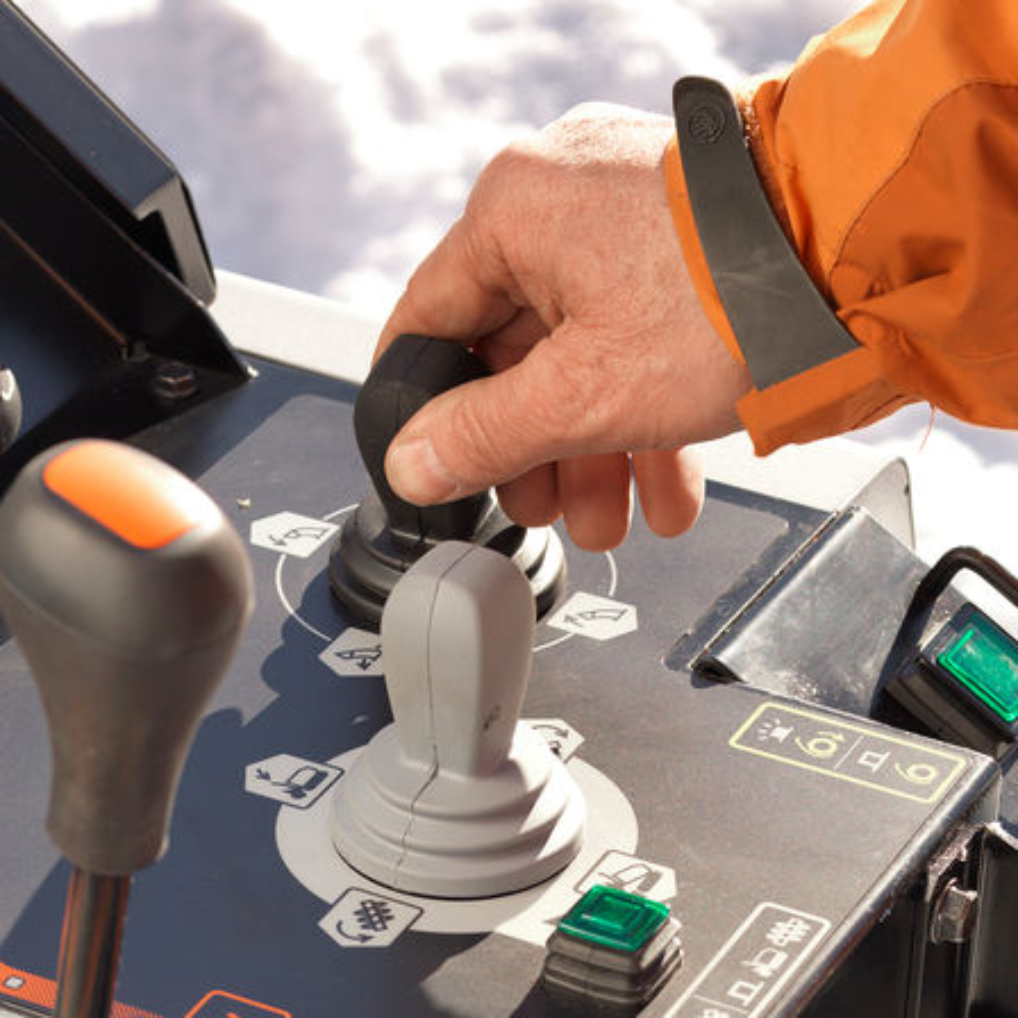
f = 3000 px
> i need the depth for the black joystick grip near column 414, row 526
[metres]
The depth is 0.861 metres.
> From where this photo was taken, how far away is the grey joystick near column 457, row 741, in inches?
The camera is 30.3 inches from the grey joystick near column 457, row 741.
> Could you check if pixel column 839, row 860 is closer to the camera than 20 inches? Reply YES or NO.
NO.
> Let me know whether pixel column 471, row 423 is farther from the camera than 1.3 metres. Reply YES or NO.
NO.
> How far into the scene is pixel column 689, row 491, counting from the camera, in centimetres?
Looks like 89.2 centimetres.
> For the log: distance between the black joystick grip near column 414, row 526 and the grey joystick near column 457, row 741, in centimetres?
approx 10.8 centimetres
